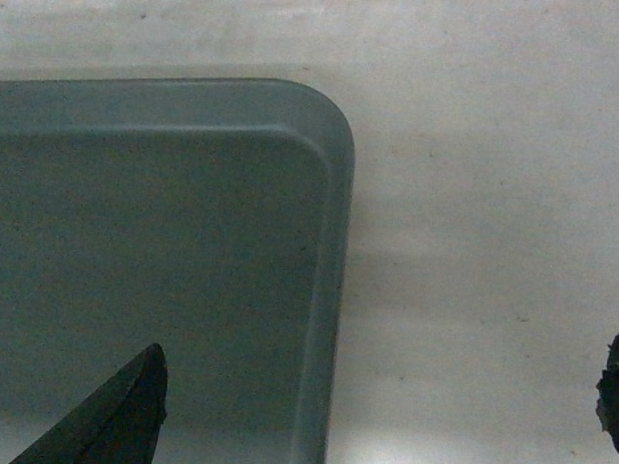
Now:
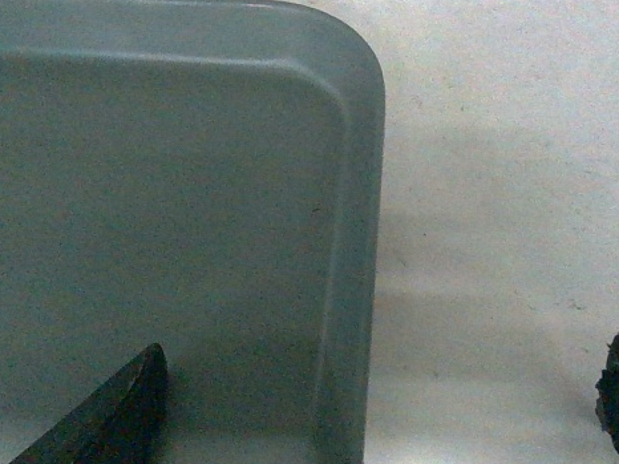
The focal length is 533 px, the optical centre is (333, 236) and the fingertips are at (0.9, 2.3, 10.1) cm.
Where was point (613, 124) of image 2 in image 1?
[562, 159]
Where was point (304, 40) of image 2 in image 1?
[293, 109]
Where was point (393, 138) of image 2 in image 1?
[371, 183]
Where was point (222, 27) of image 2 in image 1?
[229, 101]
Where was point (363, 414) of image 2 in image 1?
[329, 403]
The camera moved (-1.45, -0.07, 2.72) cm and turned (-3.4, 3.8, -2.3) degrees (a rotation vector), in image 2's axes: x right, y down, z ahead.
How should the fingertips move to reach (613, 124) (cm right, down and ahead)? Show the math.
Same point in image 1: (562, 159)
Lens distortion: small
Corrected for the turn = (562, 159) rotated by (3.4, -3.8, 2.3) degrees = (527, 137)
Disparity in x = 527 − 613 = -86 px
Pixels from centre = 527 − 333 = 194 px
Depth = (focal length × move right − pixels from centre × move ahead) ÷ disparity = (533 × (-1.45) − 194 × 2.72) ÷ (-86) = (-772.85 − 527.68) ÷ (-86) = -1300.53 ÷ (-86) = 15.1 cm
Right of the camera = (x − centre x) × depth ÷ focal length = (613 − 333) × 15.1 ÷ 533 = 7.9 cm
Down from the camera = (y − centre y) × depth ÷ focal length = (124 − 236) × 15.1 ÷ 533 = -3.2 cm
From the fingertips = (right, down, depth) − fingertips = (7.9, -3.2, 15.1) − (0.9, 2.3, 10.1) = (7.0, -5.5, 5.0) cm
Between the fingers? no
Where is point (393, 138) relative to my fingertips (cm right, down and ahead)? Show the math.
Same point in image 1: (371, 183)
Lens distortion: small
Corrected for the turn = (371, 183) rotated by (3.4, -3.8, 2.3) degrees = (338, 152)
Disparity in x = 338 − 393 = -55 px
Pixels from centre = 338 − 333 = 5 px
Depth = (focal length × move right − pixels from centre × move ahead) ÷ disparity = (533 × (-1.45) − 5 × 2.72) ÷ (-55) = (-772.85 − 13.6) ÷ (-55) = -786.45 ÷ (-55) = 14.3 cm
Right of the camera = (x − centre x) × depth ÷ focal length = (393 − 333) × 14.3 ÷ 533 = 1.6 cm
Down from the camera = (y − centre y) × depth ÷ focal length = (138 − 236) × 14.3 ÷ 533 = -2.6 cm
From the fingertips = (right, down, depth) − fingertips = (1.6, -2.6, 14.3) − (0.9, 2.3, 10.1) = (0.7, -4.9, 4.2) cm
Between the fingers? no
